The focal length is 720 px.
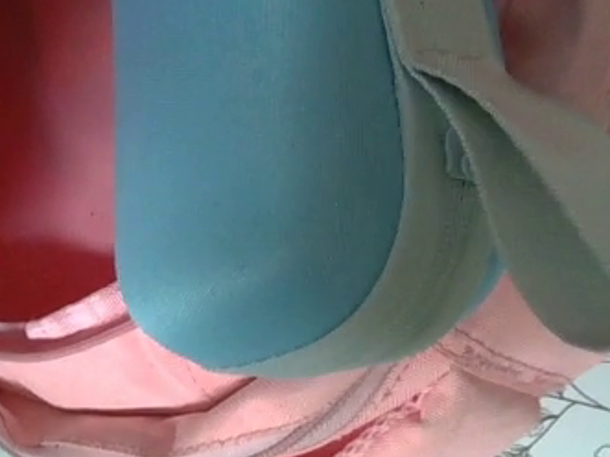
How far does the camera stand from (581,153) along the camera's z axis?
88 millimetres

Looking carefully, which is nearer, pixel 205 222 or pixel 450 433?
pixel 205 222

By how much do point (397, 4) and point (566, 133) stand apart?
1.21 inches

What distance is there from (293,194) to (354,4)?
2.9 centimetres

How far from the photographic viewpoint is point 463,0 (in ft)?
0.367

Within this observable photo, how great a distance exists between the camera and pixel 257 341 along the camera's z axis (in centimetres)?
11.1

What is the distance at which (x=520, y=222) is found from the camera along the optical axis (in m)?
0.083

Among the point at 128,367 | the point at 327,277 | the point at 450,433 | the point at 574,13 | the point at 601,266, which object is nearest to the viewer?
the point at 601,266

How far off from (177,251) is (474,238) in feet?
0.156

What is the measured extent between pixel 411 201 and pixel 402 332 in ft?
0.066

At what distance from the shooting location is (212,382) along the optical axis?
0.177 metres

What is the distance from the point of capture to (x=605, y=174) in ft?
0.279

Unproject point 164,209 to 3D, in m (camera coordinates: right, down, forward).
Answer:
(-0.024, -0.003, 0.124)

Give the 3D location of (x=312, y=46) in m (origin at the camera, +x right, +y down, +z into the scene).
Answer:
(0.001, -0.026, 0.109)

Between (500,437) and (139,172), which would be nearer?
(139,172)

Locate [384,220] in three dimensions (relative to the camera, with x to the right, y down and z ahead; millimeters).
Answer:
(11, -1, 104)

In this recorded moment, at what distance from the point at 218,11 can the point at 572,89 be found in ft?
0.204

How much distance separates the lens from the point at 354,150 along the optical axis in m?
0.105

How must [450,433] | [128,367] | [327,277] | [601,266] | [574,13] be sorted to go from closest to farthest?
[601,266] → [327,277] → [574,13] → [450,433] → [128,367]

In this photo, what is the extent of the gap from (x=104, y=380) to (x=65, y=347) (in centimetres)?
1.4

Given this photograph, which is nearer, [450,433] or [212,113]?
[212,113]

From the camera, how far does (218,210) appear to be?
0.378 ft

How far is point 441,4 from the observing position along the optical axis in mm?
109
